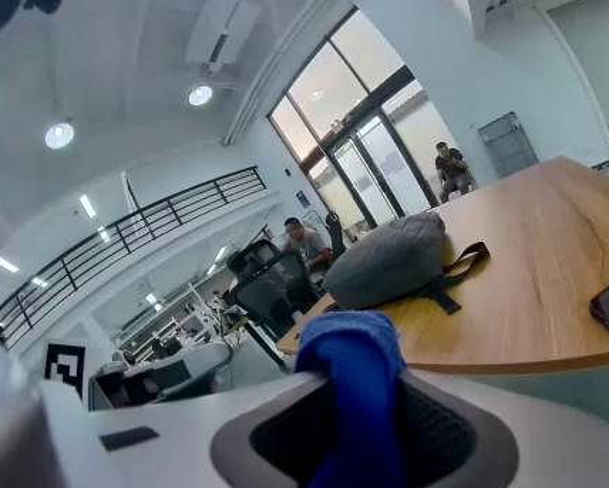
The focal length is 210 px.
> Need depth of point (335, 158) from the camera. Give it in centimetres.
513.3 cm or so.
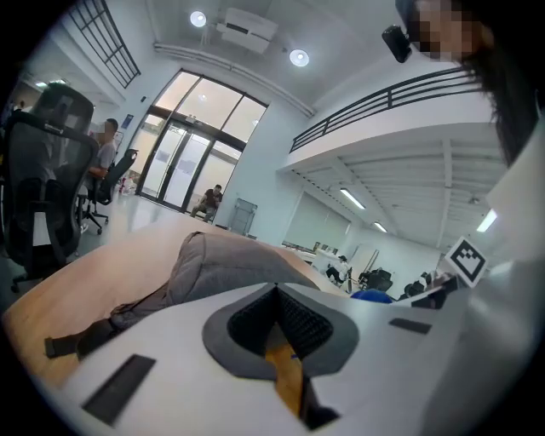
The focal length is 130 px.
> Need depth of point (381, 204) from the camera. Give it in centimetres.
329.8 cm or so.
